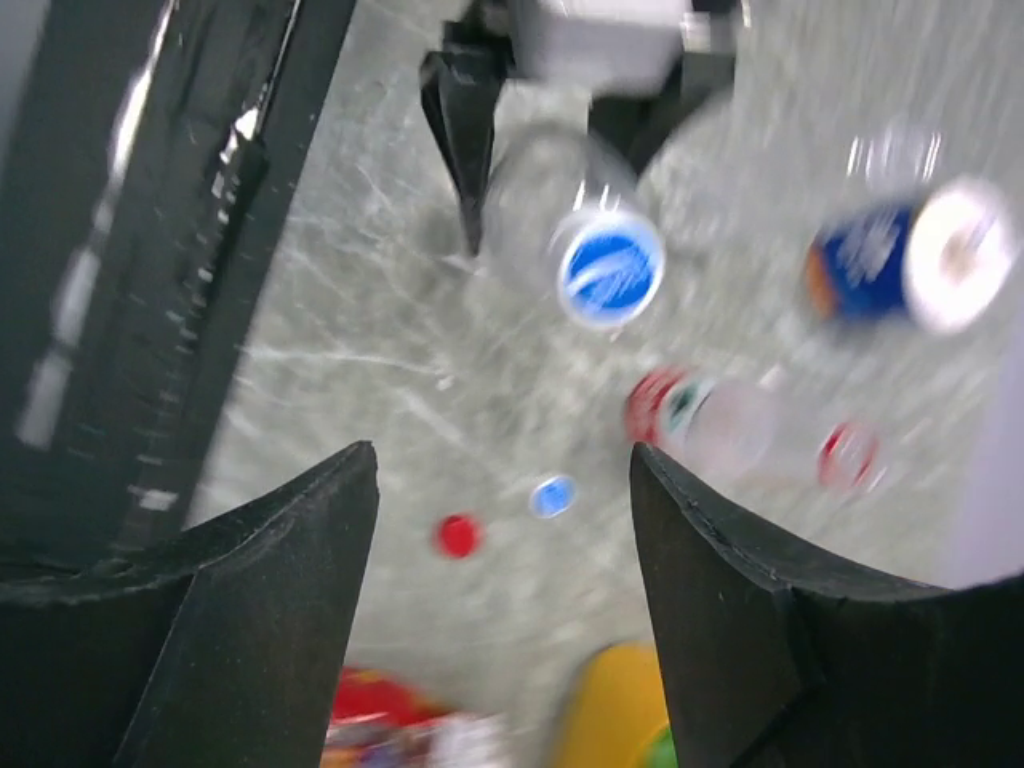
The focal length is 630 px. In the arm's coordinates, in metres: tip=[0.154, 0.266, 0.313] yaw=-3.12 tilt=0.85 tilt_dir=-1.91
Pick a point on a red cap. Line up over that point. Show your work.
Red cap: pixel (460, 535)
Spot straight below the gripper: (355, 369)
Gap right in the image ≈ 0.069 m
Gap up in the image ≈ -0.124 m
Image right, in the arm's axes = (cos(yaw), sin(yaw)) = (cos(-3.12), sin(-3.12)) = (-1.000, -0.022)
Image up, in the arm's axes = (-sin(yaw), cos(yaw)) = (0.022, -1.000)
Move = gap right × image right + gap up × image up = 0.069 × (-1.000, -0.022) + (-0.124) × (0.022, -1.000) = (-0.072, 0.122) m
Target = tip + move = (0.154, 0.266) + (-0.072, 0.122) = (0.082, 0.388) m
Distance to move = √((-0.072)² + 0.122²) = 0.142 m
Lined up to begin with (within 0.02 m)? 0.142 ≥ 0.02, so no
